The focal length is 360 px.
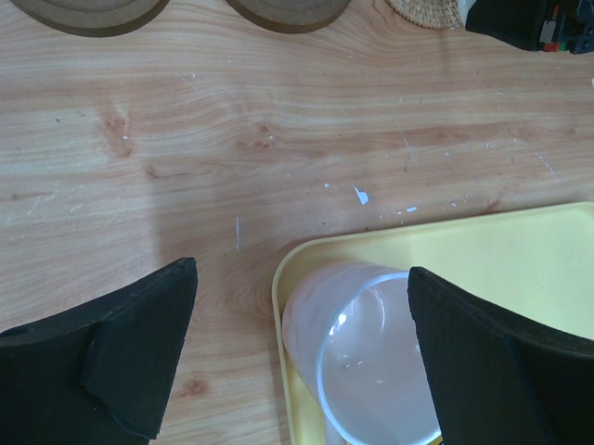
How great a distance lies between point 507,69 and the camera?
0.300 m

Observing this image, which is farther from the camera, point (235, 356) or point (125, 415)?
point (235, 356)

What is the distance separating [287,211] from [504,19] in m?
0.178

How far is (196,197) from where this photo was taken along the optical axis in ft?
0.771

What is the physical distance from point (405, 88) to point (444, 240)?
120mm

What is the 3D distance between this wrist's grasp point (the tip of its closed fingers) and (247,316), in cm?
10.9

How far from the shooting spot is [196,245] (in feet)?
0.771

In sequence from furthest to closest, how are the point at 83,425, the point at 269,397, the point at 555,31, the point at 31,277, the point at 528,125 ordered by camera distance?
the point at 528,125 → the point at 269,397 → the point at 31,277 → the point at 555,31 → the point at 83,425

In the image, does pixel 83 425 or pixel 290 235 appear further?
pixel 290 235

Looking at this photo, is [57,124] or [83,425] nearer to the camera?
[83,425]

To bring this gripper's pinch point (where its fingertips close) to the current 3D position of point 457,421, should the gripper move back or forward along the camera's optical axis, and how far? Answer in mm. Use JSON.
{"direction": "back", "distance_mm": 49}

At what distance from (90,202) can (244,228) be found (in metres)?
0.095

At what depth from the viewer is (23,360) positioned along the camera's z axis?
5.8cm

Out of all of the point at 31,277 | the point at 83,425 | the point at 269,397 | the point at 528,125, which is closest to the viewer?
the point at 83,425

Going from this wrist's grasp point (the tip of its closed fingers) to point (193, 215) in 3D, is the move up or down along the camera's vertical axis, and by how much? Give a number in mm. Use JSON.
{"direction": "up", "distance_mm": 25}

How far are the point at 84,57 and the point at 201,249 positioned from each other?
137 millimetres

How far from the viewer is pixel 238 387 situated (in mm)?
241

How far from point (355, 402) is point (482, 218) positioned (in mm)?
170

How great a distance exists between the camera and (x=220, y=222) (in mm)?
239

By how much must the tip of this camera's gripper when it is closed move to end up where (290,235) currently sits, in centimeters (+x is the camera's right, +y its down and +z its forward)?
(-0.8, -1.2, 10.2)

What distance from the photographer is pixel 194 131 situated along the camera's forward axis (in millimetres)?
235

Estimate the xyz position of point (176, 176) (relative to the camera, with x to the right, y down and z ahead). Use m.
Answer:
(-0.081, -0.032, 0.232)

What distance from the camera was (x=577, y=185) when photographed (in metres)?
0.319

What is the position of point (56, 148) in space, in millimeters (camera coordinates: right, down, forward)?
(-147, -46, 214)

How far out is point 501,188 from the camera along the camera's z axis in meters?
0.298

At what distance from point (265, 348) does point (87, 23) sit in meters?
0.229

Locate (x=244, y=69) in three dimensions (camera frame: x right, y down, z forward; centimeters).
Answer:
(-3.9, -10.6, 24.3)
